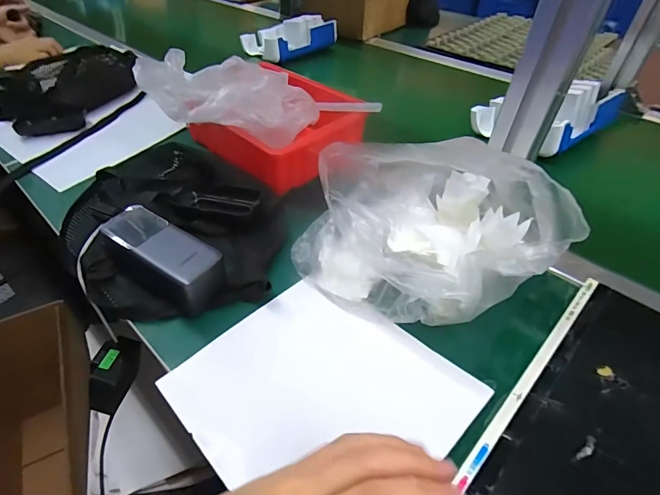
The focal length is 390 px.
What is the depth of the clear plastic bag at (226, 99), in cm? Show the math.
Opposite edges: (133, 67), (318, 119)
Actual size ≈ 22.6 cm
Apparent size = √((318 − 133)² + (119 − 67)²) = 192 px
Depth = focal length × actual size ÷ apparent size = 390 × 22.6 ÷ 192 = 45.9 cm
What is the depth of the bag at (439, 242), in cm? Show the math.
Opposite edges: (302, 235), (589, 235)
Actual size ≈ 26.0 cm
Apparent size = 589 − 302 = 287 px
Depth = focal length × actual size ÷ apparent size = 390 × 26.0 ÷ 287 = 35.3 cm
